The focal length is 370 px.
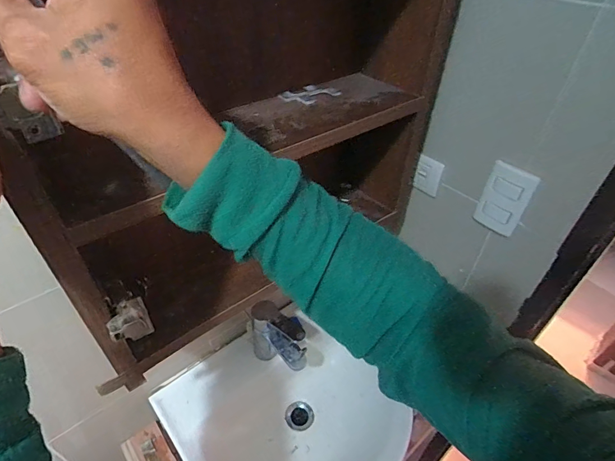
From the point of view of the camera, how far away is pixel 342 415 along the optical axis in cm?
79.1

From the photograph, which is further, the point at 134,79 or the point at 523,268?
the point at 523,268

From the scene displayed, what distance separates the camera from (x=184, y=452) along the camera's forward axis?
0.641 metres

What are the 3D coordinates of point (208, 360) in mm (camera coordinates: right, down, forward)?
(-203, 267, 757)

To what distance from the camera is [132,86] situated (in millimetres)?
185

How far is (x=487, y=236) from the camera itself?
61.5 cm

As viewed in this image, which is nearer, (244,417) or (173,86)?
(173,86)

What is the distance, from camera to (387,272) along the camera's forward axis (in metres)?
0.276

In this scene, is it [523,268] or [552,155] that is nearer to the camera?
[552,155]

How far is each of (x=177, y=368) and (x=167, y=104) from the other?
65.7 centimetres

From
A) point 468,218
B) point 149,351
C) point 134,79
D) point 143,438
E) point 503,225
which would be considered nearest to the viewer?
point 134,79

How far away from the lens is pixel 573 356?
135.8 centimetres

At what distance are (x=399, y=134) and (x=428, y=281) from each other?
1.166 ft

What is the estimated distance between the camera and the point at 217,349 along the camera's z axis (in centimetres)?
76.0

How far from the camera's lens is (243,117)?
467mm

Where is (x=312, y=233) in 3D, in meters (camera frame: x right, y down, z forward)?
(0.003, 0.002, 0.251)

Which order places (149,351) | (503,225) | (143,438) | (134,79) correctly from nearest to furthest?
(134,79)
(149,351)
(503,225)
(143,438)

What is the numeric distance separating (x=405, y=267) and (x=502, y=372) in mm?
98

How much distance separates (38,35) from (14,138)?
103mm

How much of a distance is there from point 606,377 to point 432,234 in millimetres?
1122

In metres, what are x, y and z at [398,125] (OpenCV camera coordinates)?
(0.140, -0.163, 0.570)

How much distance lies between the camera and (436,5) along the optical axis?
455 mm

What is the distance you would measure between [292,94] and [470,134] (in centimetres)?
31.4
